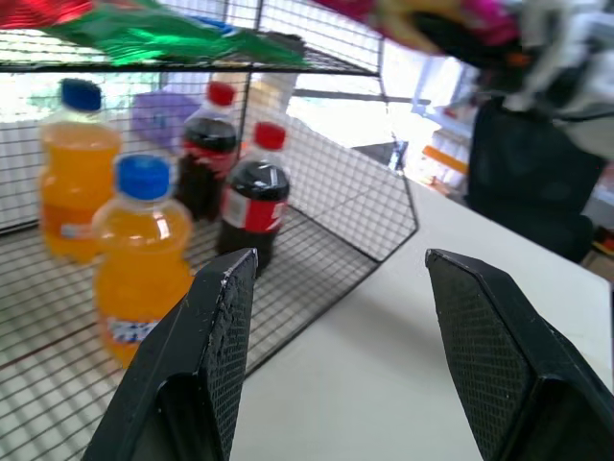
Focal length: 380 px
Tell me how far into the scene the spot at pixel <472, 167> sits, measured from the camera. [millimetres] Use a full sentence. The z-distance from the camera to the spot at pixel <472, 167> is 1168 millimetres.
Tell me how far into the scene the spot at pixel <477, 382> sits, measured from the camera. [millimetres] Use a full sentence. The z-distance from the camera to the spot at pixel <477, 382> is 75 millimetres.
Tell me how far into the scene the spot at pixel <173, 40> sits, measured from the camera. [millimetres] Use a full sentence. The z-distance from the camera to the spot at pixel <173, 40> is 178 millimetres.
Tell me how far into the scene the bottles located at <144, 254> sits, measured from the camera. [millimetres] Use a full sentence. The z-distance from the camera to the bottles located at <144, 254> is 224 millimetres.
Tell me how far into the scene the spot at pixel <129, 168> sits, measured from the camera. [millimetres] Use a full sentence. The z-distance from the camera to the spot at pixel <129, 168> is 207 millimetres.
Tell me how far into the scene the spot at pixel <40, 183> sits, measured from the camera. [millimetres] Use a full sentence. The z-distance from the camera to the spot at pixel <40, 183> is 296 millimetres.
